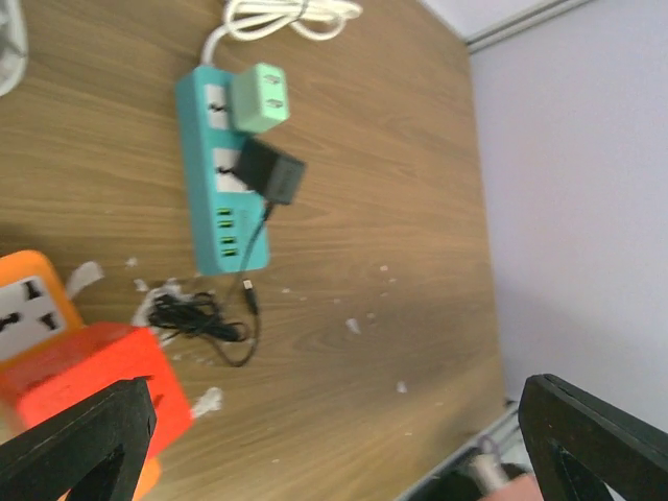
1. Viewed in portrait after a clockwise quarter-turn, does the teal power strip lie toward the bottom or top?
Top.
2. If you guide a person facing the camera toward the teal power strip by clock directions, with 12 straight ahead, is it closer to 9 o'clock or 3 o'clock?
3 o'clock.
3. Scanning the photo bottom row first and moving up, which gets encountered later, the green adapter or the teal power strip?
The green adapter.
